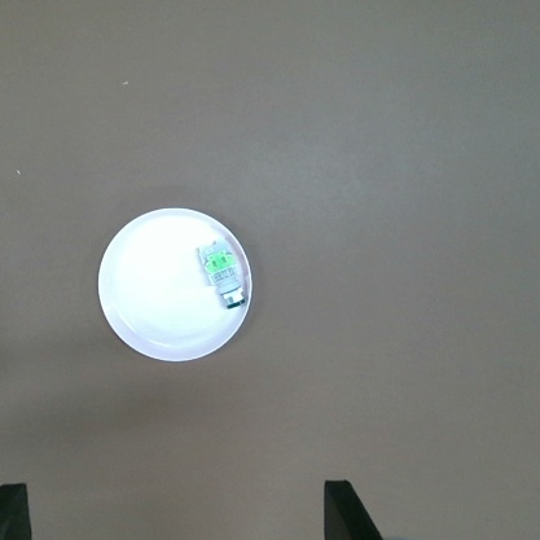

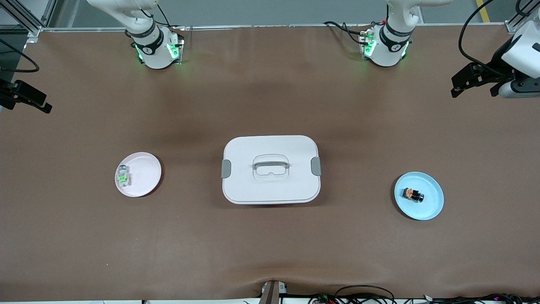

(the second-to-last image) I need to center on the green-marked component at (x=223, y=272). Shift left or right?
right
